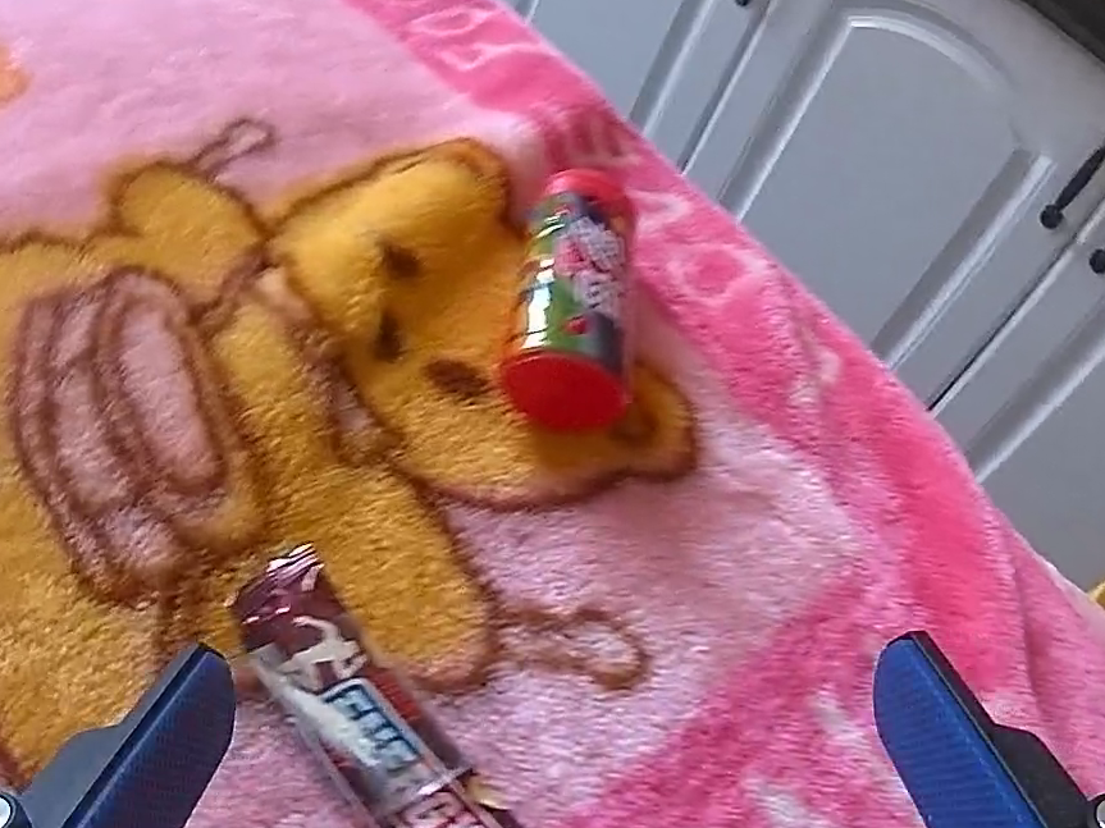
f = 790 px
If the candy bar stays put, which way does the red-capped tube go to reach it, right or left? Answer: left
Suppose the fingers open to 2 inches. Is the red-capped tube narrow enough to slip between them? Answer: Yes
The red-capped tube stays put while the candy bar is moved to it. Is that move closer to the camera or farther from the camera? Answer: farther
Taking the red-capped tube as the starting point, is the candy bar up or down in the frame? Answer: down
